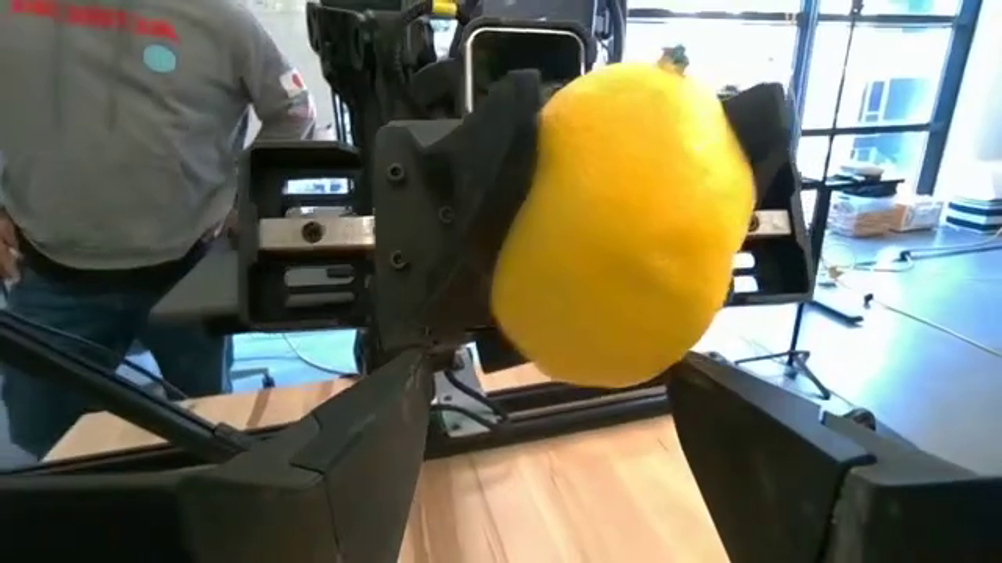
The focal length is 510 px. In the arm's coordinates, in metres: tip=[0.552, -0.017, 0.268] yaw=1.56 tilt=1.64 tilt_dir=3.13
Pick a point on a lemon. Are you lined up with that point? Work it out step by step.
Lemon: at (628, 219)
Where the gripper would land, going straight down: below the picture
Offset right in the picture ≈ 0.009 m
Offset up in the picture ≈ -0.019 m (measured parallel to the ground, though from here the point appears above the landing spot)
Picture right, in the arm's axes = (cos(yaw), sin(yaw)) = (cos(1.56), sin(1.56)) = (0.011, 1.000)
Picture up, in the arm's axes = (-sin(yaw), cos(yaw)) = (-1.000, 0.011)
Move = offset right * picture right + offset up * picture up = 0.009 * (0.011, 1.000) + (-0.019) * (-1.000, 0.011) = (0.019, 0.009) m
Goal = tip + move = (0.552, -0.017) + (0.019, 0.009) = (0.571, -0.008) m
Distance to move = sqrt(0.019^2 + 0.009^2) = 0.021 m
Lined up (within 0.02 m)? 0.021 >= 0.02, so no
